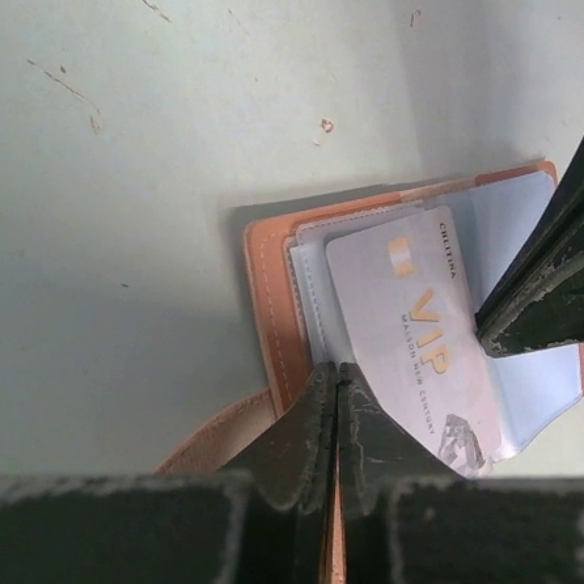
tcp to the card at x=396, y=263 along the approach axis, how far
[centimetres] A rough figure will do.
4 cm
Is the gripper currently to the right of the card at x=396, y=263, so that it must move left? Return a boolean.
false
